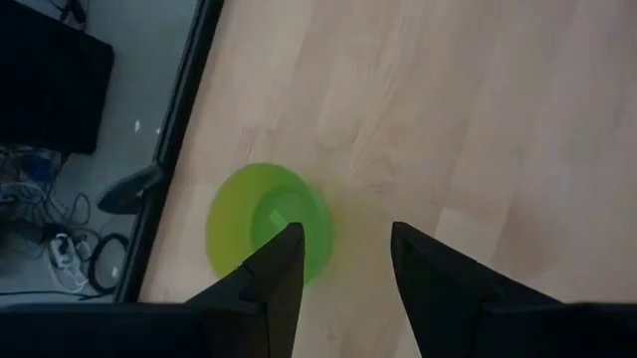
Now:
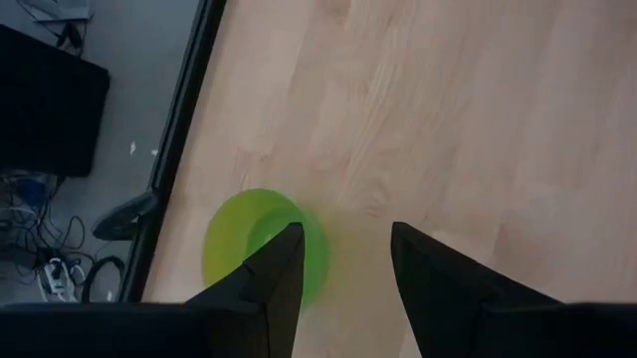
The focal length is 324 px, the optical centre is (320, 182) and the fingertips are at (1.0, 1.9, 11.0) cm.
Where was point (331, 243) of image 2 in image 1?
[336, 220]
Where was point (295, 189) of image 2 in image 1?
[301, 164]
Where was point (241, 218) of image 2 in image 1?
[246, 193]
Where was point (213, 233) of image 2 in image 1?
[218, 207]
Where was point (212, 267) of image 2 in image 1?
[217, 244]
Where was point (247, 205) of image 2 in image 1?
[252, 179]
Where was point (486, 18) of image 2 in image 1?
out of view
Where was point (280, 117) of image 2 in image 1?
[286, 92]
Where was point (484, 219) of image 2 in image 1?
[491, 199]
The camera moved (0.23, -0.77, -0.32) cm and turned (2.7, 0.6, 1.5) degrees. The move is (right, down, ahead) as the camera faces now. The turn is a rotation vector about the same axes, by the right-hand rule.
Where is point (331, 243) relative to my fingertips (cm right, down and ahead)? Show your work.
Match in image 1: (336, 220)
Lens distortion: small
Corrected for the turn = (336, 220) rotated by (-2.7, -0.6, -1.5) degrees = (334, 235)
Disparity in y = 235 - 243 = -8 px, too small to triangulate
Depth: about 29.4 cm
Right of the camera = (x - centre x) * depth / focal length = (331 - 320) * 29.4 / 324 = 1.0 cm
Down from the camera = (y - centre y) * depth / focal length = (243 - 182) * 29.4 / 324 = 5.5 cm
From the fingertips = (right, down, depth) - fingertips = (1.0, 5.5, 29.4) - (1.0, 1.9, 11.0) = (0.0, 3.6, 18.4) cm
Would the fingertips close on that exact spot? no
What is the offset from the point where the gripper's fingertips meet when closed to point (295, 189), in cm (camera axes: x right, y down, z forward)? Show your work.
Match in image 1: (301, 164)
Lens distortion: small
Corrected for the turn = (301, 164) rotated by (-2.7, -0.6, -1.5) degrees = (297, 180)
Disparity in y = 180 - 189 = -9 px, too small to triangulate
Depth: about 31.8 cm
Right of the camera = (x - centre x) * depth / focal length = (295 - 320) * 31.8 / 324 = -2.5 cm
Down from the camera = (y - centre y) * depth / focal length = (189 - 182) * 31.8 / 324 = 0.7 cm
From the fingertips = (right, down, depth) - fingertips = (-2.5, 0.7, 31.8) - (1.0, 1.9, 11.0) = (-3.5, -1.2, 20.8) cm
Would the fingertips close on that exact spot? no
